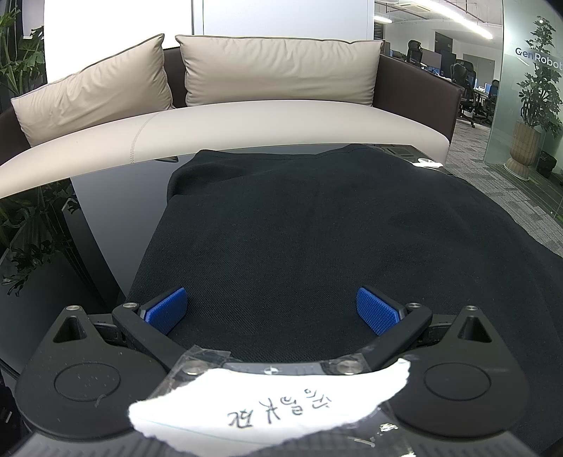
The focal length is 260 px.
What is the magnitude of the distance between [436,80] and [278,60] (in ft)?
2.156

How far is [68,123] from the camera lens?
0.870m

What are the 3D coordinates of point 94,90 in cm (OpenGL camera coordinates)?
(-82.9, 63.2, -83.1)

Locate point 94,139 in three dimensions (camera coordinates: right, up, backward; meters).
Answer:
(-0.603, 0.303, -0.666)

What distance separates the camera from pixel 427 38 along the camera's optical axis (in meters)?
3.475

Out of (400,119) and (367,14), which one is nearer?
(400,119)

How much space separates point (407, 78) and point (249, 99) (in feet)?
2.287

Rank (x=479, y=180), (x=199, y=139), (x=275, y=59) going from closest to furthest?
1. (x=199, y=139)
2. (x=275, y=59)
3. (x=479, y=180)

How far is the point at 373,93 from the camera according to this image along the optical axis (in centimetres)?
112.6

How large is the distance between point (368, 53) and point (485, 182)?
1.215 meters

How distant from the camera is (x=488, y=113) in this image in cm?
302.2

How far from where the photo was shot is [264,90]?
102.5cm

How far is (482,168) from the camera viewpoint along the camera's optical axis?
1599 mm

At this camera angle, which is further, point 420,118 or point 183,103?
point 183,103

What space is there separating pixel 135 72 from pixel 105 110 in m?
0.228

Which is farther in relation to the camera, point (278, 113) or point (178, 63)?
point (178, 63)

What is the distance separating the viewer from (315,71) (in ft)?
3.288

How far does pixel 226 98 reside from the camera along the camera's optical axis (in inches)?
40.77

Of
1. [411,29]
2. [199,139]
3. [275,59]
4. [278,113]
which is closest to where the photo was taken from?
[199,139]

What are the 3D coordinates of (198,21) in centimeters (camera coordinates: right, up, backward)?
(-40.6, 106.1, -96.3)

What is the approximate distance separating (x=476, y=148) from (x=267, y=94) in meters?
2.273

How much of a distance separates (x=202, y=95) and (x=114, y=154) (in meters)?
0.592

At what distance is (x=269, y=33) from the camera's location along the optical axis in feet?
3.505
